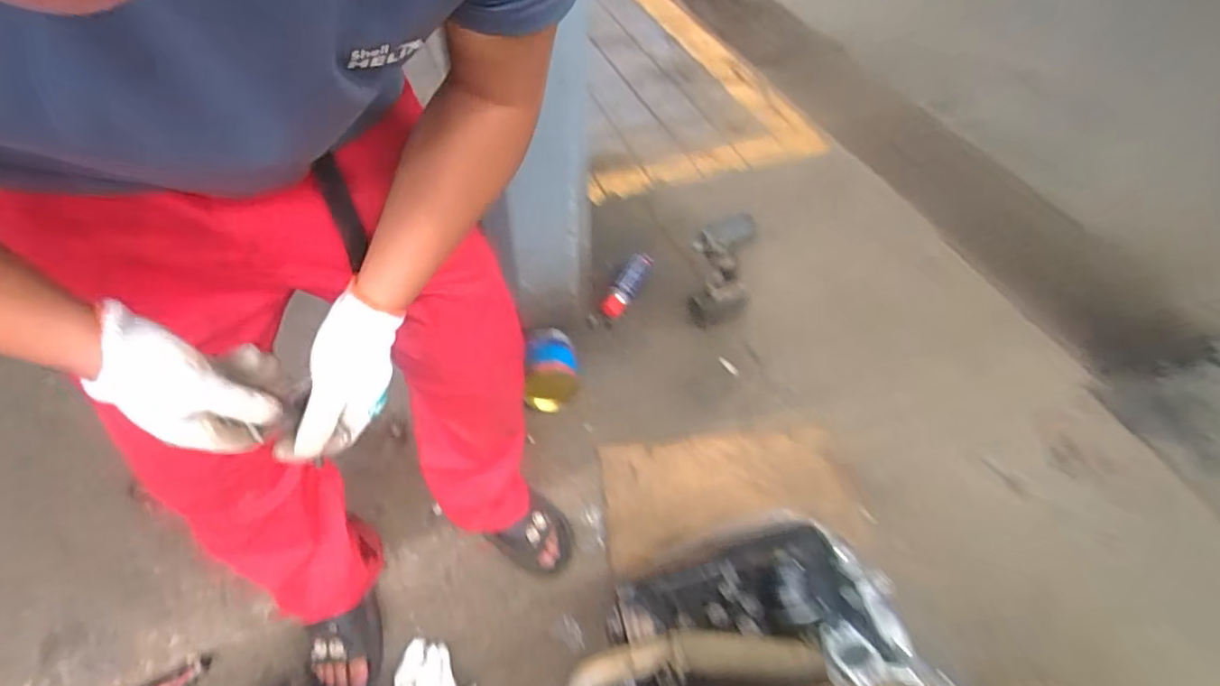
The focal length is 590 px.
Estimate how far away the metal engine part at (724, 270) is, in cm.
131.4
